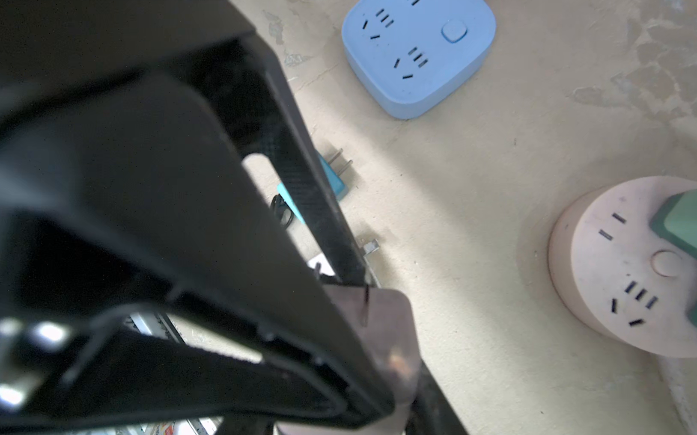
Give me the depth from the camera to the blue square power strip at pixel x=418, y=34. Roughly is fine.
222 mm
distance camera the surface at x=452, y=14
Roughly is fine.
219 mm
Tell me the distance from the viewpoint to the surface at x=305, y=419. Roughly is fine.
69 mm
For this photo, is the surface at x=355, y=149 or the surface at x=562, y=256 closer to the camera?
the surface at x=562, y=256
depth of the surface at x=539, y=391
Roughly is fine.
211 mm
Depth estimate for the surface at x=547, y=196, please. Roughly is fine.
224 mm
